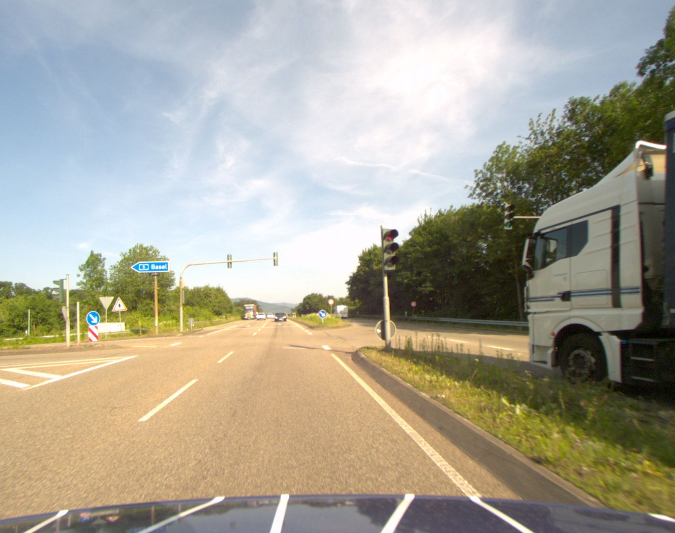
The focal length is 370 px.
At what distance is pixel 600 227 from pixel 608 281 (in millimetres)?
921

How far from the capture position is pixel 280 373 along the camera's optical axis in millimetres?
9170

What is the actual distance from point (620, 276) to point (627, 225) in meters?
0.77

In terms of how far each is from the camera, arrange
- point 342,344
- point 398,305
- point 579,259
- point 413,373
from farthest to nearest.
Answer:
1. point 398,305
2. point 342,344
3. point 413,373
4. point 579,259

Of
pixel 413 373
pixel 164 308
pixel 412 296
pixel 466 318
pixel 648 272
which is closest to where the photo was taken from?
pixel 648 272

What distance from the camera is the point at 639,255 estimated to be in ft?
20.0

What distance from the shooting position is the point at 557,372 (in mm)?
7355

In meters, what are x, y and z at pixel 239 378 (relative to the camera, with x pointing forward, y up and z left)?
(8.62, -2.77, 2.49)

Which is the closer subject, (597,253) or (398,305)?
(597,253)

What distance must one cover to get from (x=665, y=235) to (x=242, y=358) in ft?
35.2

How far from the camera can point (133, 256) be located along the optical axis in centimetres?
4327

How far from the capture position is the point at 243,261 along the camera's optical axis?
30.0 metres

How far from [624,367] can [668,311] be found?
109cm

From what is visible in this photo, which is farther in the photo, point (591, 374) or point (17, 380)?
point (17, 380)

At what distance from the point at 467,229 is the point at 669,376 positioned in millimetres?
30873

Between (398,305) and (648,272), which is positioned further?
(398,305)

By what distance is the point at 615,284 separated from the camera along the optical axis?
6.46 meters

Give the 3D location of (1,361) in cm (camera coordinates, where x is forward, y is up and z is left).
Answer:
(1310, -388, 1408)

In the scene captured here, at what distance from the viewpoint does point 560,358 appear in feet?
25.3

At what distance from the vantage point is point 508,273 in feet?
112

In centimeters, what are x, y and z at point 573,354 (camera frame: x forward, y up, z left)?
(711, -162, -409)

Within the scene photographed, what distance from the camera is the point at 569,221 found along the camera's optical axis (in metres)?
7.50

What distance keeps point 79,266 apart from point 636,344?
45693mm
